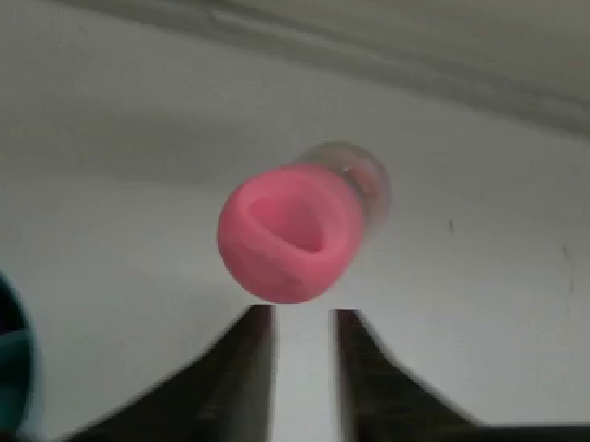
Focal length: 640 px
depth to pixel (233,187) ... 0.44 metres.
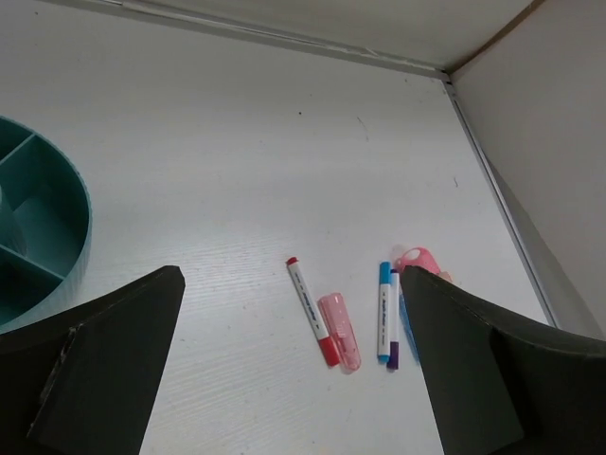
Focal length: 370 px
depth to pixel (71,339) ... 0.08 metres.
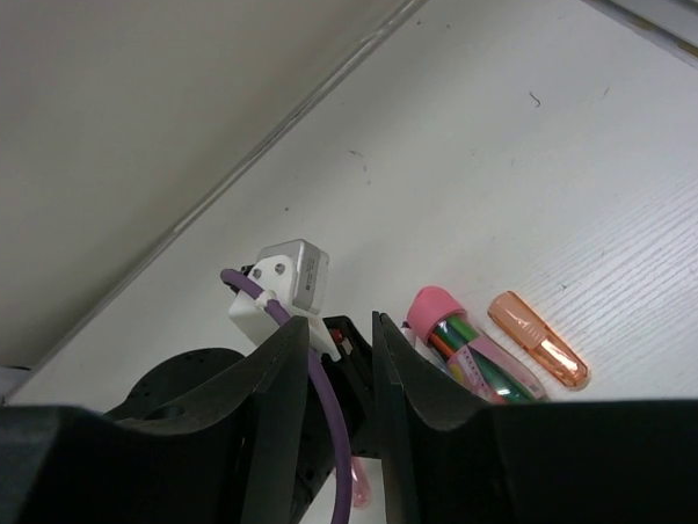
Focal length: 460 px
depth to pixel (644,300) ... 0.31 metres.
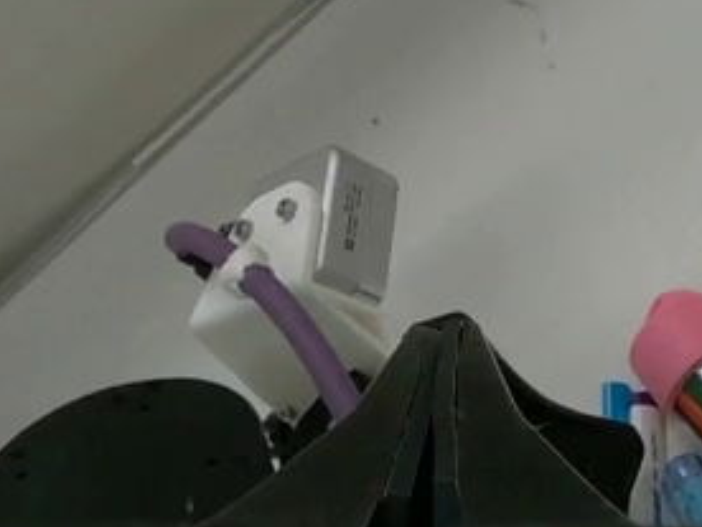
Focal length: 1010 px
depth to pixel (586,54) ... 0.49 metres.
